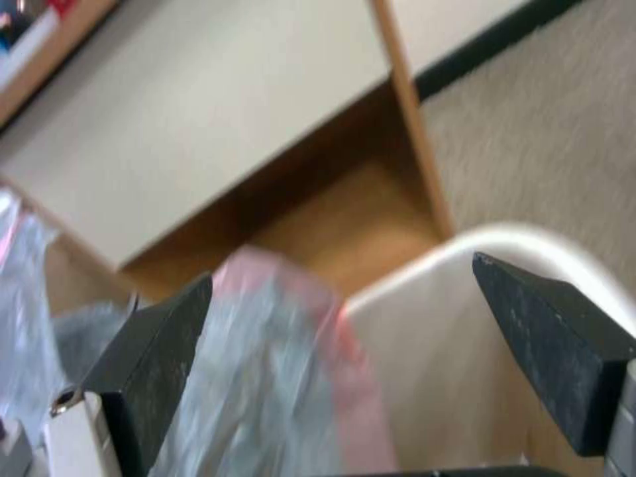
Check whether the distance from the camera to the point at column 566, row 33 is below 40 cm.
nope
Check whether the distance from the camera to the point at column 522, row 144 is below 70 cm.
yep
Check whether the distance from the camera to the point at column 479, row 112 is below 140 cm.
yep
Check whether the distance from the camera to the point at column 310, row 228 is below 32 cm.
nope
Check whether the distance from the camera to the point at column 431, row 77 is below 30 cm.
nope
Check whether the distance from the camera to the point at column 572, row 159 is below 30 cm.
nope
